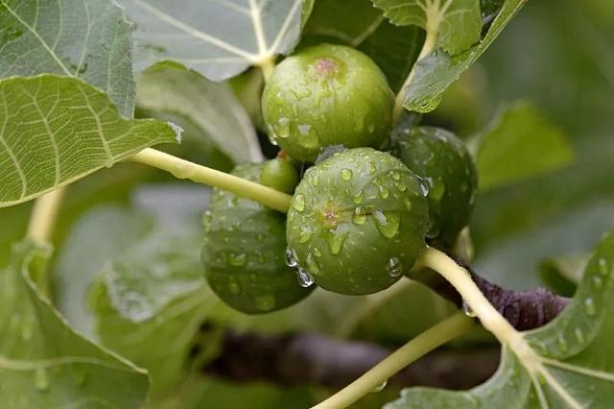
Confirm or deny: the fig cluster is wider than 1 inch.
yes
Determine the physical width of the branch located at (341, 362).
approx. 0.6 inches
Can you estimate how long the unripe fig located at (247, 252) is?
approx. 1.6 inches
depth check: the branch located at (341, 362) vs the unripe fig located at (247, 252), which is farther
the branch
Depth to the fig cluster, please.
approx. 15.3 inches
